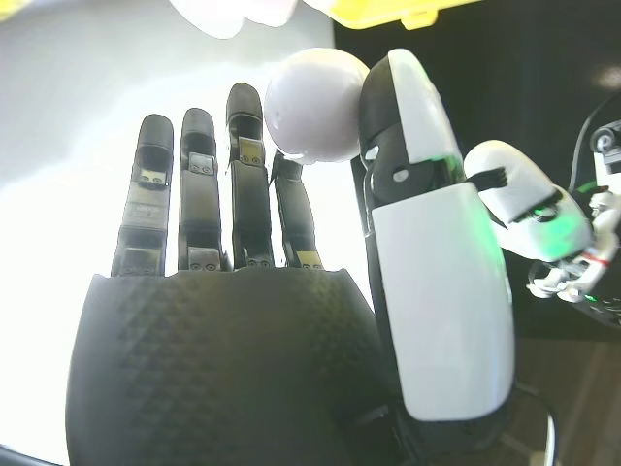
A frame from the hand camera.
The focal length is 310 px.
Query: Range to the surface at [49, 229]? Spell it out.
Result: twenty-nine centimetres
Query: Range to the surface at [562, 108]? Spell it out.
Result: forty-five centimetres
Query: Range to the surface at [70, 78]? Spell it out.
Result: twenty-seven centimetres
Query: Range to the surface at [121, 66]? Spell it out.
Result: twenty-nine centimetres
